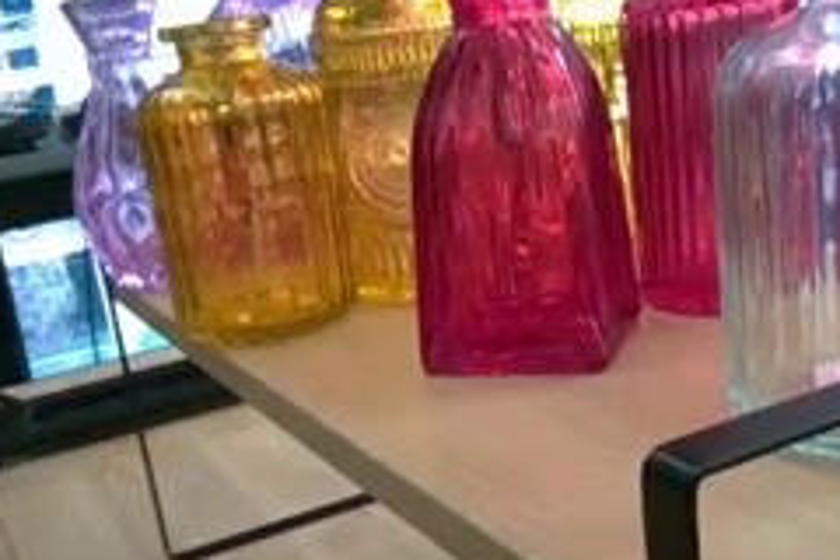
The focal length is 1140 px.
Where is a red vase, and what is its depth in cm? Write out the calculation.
Pixel: (526, 306)
Opposite edges: (415, 152), (610, 144)
Size in pixels = sqrt((610 - 415)^2 + (152 - 144)^2) = 195 px
Real size: about 5.1 cm
Distance = focal length * real size / size in pixels = 1140 * 5.1 / 195 = 29.8 cm
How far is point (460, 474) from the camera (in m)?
0.25
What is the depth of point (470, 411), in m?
0.28
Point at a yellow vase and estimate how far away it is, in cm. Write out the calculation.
Pixel: (239, 155)
Opposite edges: (215, 24), (273, 337)
Size in pixels = sqrt((273 - 215)^2 + (337 - 24)^2) = 318 px
Real size: about 9.7 cm
Distance = focal length * real size / size in pixels = 1140 * 9.7 / 318 = 34.8 cm
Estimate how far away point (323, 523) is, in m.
0.58
